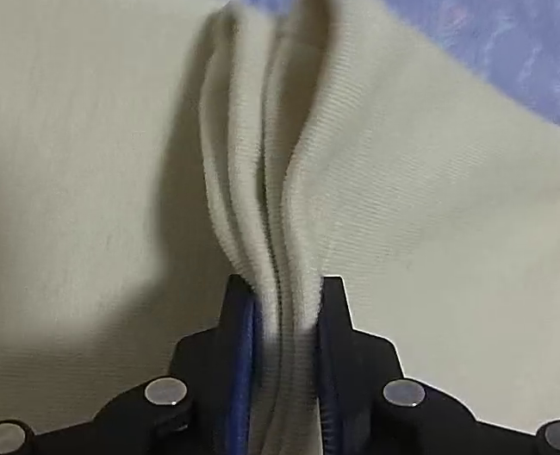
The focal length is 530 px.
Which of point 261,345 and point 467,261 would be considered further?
point 467,261

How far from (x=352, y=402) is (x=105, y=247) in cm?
7.6

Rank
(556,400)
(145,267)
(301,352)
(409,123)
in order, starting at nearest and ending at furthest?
(301,352) → (145,267) → (409,123) → (556,400)

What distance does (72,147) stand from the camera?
0.126 meters

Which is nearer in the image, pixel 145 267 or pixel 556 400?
pixel 145 267

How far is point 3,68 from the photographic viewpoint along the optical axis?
0.117 m

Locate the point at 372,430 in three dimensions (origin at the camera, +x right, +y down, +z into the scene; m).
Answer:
(0.015, 0.033, 0.080)

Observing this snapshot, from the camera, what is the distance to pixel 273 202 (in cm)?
12.3

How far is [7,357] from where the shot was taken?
0.372ft

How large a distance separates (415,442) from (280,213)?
2.51 inches

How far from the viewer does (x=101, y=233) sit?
12.9cm

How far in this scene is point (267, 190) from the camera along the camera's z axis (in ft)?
0.411

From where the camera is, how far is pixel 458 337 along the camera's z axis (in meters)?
0.181

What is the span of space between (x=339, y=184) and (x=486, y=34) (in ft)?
0.588

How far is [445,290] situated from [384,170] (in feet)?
0.180

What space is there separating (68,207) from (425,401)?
0.094 m

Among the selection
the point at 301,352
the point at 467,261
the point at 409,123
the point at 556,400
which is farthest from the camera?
the point at 556,400

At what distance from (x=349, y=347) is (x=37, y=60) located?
10.2 cm

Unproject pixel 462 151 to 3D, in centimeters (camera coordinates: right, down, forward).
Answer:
(6.1, -2.5, 17.0)

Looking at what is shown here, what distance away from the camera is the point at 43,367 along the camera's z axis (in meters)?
0.117

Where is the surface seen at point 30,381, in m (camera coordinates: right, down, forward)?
(-0.060, 0.039, 0.115)

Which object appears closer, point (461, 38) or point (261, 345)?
point (261, 345)

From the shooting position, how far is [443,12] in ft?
0.772
